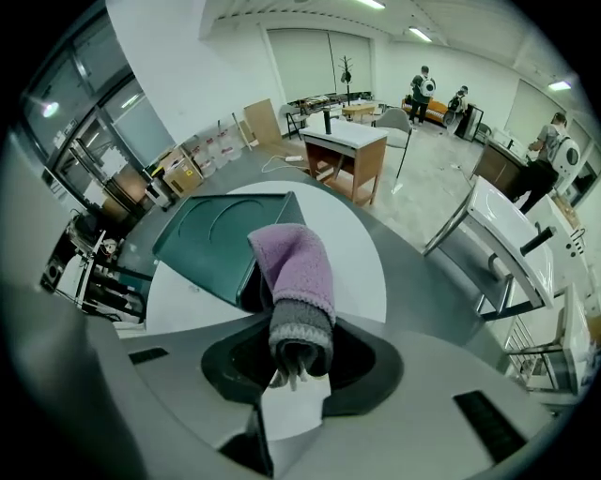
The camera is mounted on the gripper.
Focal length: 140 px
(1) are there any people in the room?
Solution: Yes, there are people in the background.
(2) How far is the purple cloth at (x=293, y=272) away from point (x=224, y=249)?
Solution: 10.7 cm.
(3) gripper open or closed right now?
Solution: Closed on an item
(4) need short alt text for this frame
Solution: Wrist camera view of a busy workroom
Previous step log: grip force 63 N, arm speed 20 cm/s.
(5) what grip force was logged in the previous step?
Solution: The logged grip force was 63 N.
